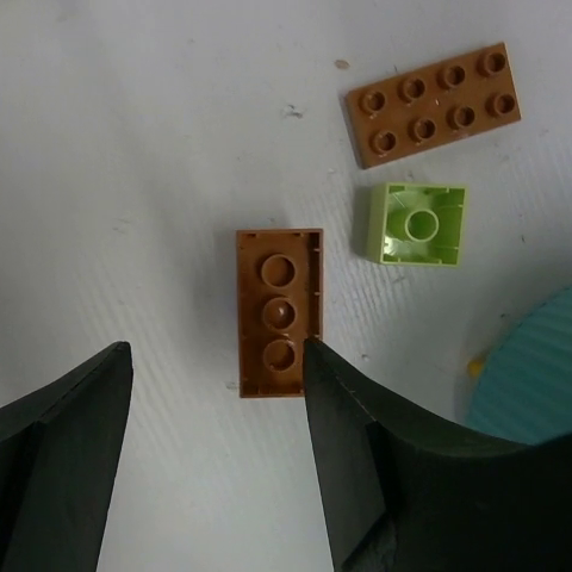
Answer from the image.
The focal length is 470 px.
Query: If the robot pushed the brown brick @ (279, 310) sideways toward the small lime brick @ (418, 222), would it push to the left or right, as seen by the camera?
Result: right
Query: Turn the image upside down: which of the brown brick @ (279, 310) or the small lime brick @ (418, 222) would now appear lower?
Result: the small lime brick
Query: In a horizontally flipped, selfie-style version of this photo, is the orange plate @ (434, 106) on the right or left?
Result: left
Query: If someone viewed this photo upside down, would the brown brick @ (279, 310) look higher than the small lime brick @ (418, 222) to them?
Result: yes
Query: If the small lime brick @ (418, 222) and the brown brick @ (279, 310) were packed in a box in reverse order from how the photo shows them, which side would the brown brick @ (279, 310) be on, right or left?
Result: right
